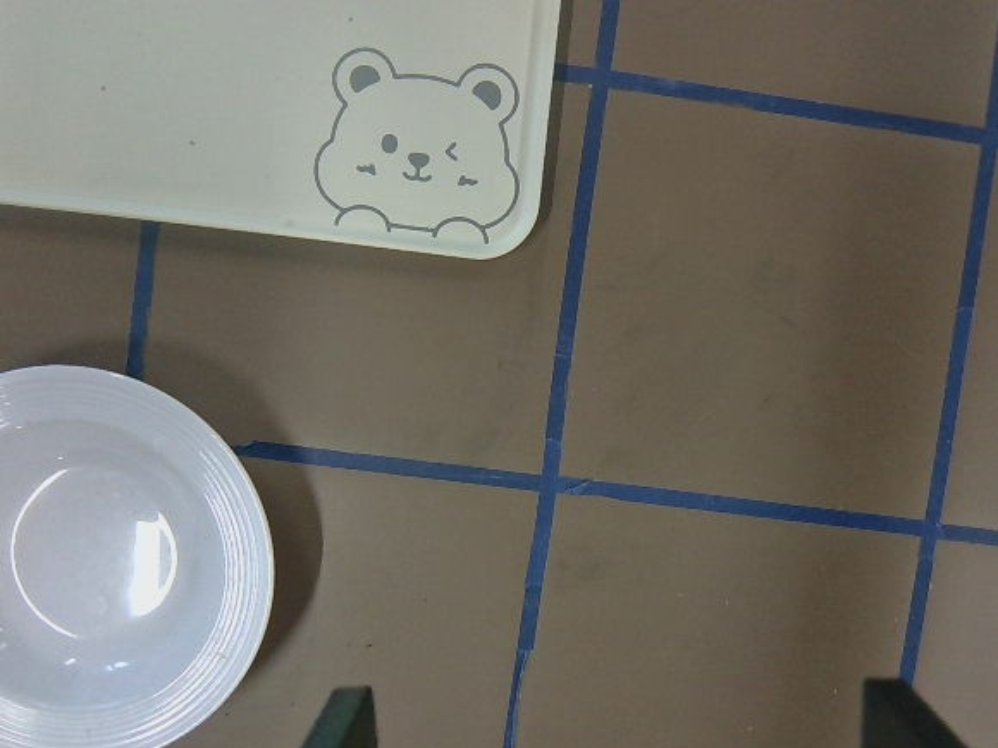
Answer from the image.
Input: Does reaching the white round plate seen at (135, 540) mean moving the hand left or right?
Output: Left, as far as I can tell.
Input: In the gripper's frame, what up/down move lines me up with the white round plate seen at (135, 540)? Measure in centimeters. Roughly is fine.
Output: The up/down offset of the white round plate seen at (135, 540) from the tool axis, in the gripper frame, is 4 centimeters down.
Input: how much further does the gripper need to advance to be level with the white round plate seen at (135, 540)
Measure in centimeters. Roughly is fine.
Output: The white round plate seen at (135, 540) is 30 centimeters ahead.
